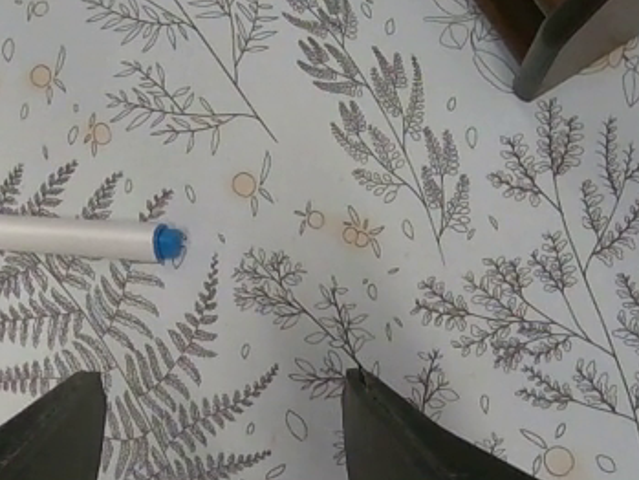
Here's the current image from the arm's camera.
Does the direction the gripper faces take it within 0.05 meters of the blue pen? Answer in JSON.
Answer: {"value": false}
